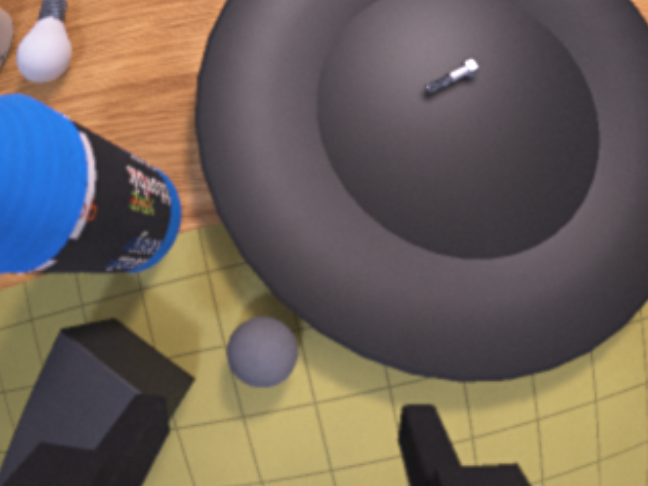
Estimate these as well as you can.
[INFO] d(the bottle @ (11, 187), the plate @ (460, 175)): 18.5 centimetres
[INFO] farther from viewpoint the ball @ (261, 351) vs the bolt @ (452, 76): The bolt
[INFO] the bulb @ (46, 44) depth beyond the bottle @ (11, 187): 10.1 centimetres
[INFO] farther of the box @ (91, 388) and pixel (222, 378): Pixel (222, 378)
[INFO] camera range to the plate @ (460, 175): 21.4 centimetres
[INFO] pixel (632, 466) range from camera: 20.3 centimetres
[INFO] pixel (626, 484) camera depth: 20.2 centimetres
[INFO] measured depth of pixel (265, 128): 21.1 centimetres
